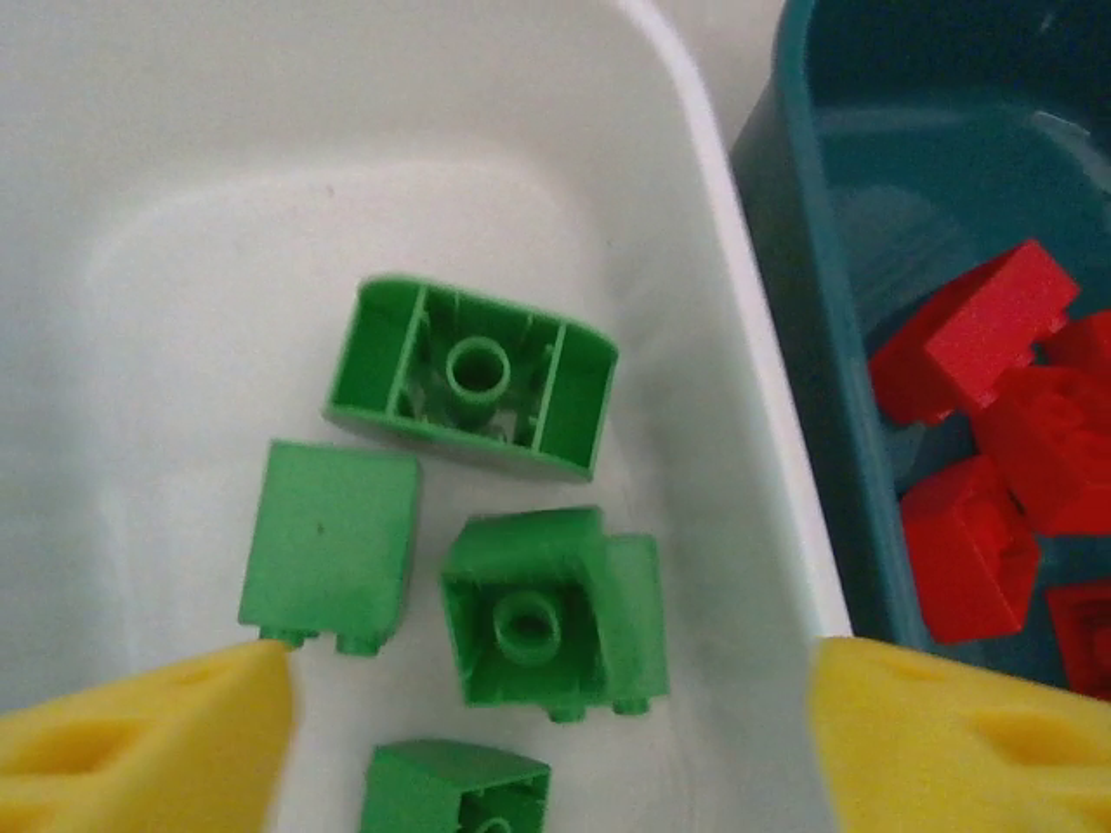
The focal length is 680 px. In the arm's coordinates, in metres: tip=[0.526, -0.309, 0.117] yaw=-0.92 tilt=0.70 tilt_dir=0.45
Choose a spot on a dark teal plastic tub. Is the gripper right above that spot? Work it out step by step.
Dark teal plastic tub: pixel (924, 134)
Going straight down, the gripper lands at: (505, 641)
Error right in the image ≈ 0.133 m
Error up in the image ≈ 0.148 m
Image right, in the arm's axes = (cos(yaw), sin(yaw)) = (cos(-0.92), sin(-0.92)) = (0.606, -0.796)
Image up, in the arm's axes = (-sin(yaw), cos(yaw)) = (0.796, 0.606)
Move = error right × image right + error up × image up = 0.133 × (0.606, -0.796) + 0.148 × (0.796, 0.606) = (0.198, -0.016) m
Target = tip + move = (0.526, -0.309) + (0.198, -0.016) = (0.724, -0.325) m
Length of the move = √(0.198² + (-0.016)²) = 0.199 m
Lined up (within 0.02 m)? 0.199 ≥ 0.02, so no
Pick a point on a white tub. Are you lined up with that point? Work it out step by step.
White tub: pixel (217, 160)
Going straight down, the gripper lands at: (505, 641)
Error right in the image ≈ -0.073 m
Error up in the image ≈ 0.116 m
Image right, in the arm's axes = (cos(yaw), sin(yaw)) = (cos(-0.92), sin(-0.92)) = (0.606, -0.796)
Image up, in the arm's axes = (-sin(yaw), cos(yaw)) = (0.796, 0.606)
Move = error right × image right + error up × image up = -0.073 × (0.606, -0.796) + 0.116 × (0.796, 0.606) = (0.048, 0.128) m
Target = tip + move = (0.526, -0.309) + (0.048, 0.128) = (0.574, -0.181) m
Length of the move = √(0.048² + 0.128²) = 0.137 m
Lined up (within 0.02 m)? 0.137 ≥ 0.02, so no
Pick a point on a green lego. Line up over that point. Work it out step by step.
Green lego: pixel (337, 507)
Going straight down, the gripper lands at: (505, 641)
Error right in the image ≈ -0.036 m
Error up in the image ≈ 0.027 m
Image right, in the arm's axes = (cos(yaw), sin(yaw)) = (cos(-0.92), sin(-0.92)) = (0.606, -0.796)
Image up, in the arm's axes = (-sin(yaw), cos(yaw)) = (0.796, 0.606)
Move = error right × image right + error up × image up = -0.036 × (0.606, -0.796) + 0.027 × (0.796, 0.606) = (0.000, 0.045) m
Target = tip + move = (0.526, -0.309) + (0.000, 0.045) = (0.526, -0.264) m
Length of the move = √(0.000² + 0.045²) = 0.045 m
Lined up already (within 0.02 m)? 0.045 ≥ 0.02, so no
